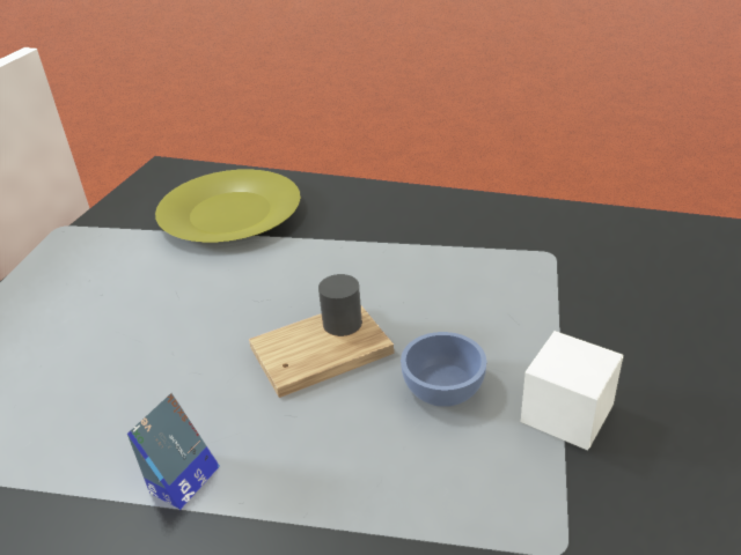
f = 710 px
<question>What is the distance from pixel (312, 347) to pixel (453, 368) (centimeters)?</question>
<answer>12</answer>
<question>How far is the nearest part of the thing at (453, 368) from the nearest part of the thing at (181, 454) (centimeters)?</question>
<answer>15</answer>
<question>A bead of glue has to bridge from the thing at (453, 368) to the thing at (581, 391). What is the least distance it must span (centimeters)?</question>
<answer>4</answer>
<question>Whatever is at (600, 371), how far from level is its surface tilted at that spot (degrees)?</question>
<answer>0</answer>
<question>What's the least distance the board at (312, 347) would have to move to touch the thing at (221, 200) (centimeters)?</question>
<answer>15</answer>
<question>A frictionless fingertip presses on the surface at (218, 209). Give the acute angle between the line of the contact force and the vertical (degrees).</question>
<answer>0</answer>
